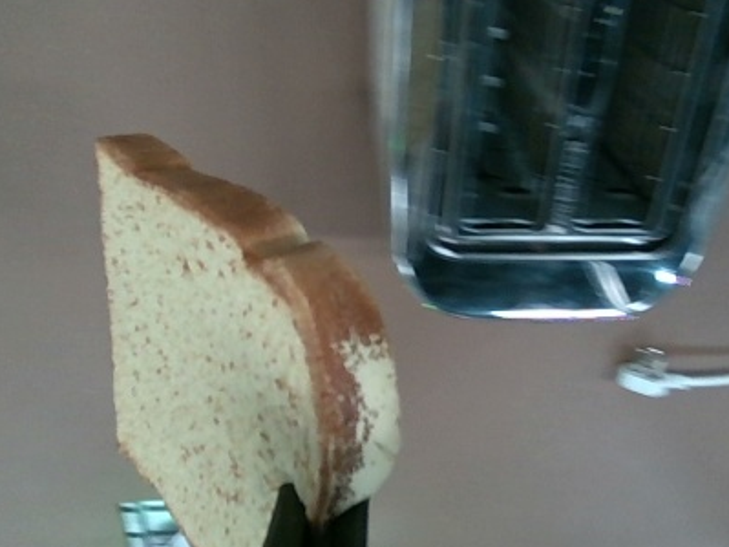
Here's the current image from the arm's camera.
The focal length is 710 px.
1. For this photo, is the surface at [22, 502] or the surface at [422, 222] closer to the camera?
The surface at [422, 222]
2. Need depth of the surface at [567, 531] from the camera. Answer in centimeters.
73.1 centimeters
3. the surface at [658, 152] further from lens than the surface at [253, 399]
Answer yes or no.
Yes
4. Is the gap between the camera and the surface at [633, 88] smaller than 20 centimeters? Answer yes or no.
No
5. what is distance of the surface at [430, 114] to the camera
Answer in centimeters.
29.4 centimeters
